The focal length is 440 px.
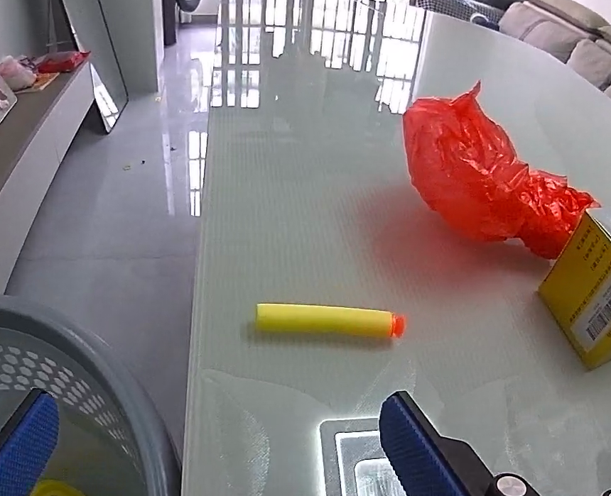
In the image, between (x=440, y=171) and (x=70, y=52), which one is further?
(x=70, y=52)

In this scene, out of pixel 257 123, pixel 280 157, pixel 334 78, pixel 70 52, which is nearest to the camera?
pixel 280 157

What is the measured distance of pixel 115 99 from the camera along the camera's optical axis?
1.885 m

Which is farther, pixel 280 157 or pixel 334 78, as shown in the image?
pixel 334 78

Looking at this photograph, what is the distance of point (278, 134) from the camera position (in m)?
0.344

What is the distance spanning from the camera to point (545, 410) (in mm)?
186

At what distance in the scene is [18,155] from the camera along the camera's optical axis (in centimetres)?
90.1

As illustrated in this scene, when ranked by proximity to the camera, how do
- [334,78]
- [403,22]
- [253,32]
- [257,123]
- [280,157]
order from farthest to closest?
[403,22] > [253,32] > [334,78] > [257,123] > [280,157]

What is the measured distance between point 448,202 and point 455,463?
0.527 ft

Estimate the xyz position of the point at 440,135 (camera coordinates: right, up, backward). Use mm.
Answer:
(73, 59, -218)

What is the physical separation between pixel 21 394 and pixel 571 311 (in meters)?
0.366

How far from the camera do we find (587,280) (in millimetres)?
205

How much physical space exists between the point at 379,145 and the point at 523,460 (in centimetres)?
26.1

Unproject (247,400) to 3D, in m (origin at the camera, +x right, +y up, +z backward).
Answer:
(-0.023, -0.063, -0.171)

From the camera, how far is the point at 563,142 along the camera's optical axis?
0.459 metres

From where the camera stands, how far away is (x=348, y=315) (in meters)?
0.197

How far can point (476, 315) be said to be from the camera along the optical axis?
0.227 meters

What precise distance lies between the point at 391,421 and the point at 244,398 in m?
0.082

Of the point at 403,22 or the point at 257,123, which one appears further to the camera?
the point at 403,22

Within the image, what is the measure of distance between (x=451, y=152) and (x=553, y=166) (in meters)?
0.265

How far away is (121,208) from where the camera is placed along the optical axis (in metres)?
1.384

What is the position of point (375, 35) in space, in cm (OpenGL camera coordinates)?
(13.1, 35.7, -66.9)

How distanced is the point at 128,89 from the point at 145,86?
0.089 meters
